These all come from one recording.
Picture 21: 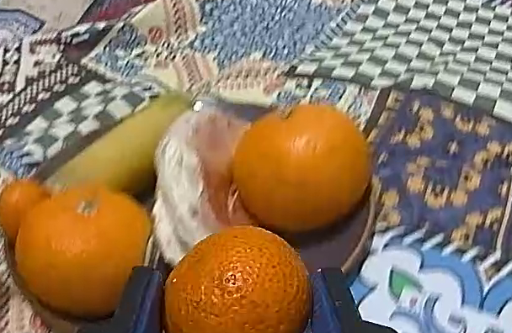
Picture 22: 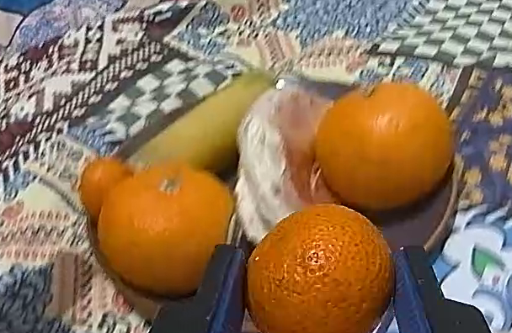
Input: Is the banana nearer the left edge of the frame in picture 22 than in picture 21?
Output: no
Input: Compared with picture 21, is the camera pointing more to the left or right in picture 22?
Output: left
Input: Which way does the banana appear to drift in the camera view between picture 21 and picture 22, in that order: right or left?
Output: right
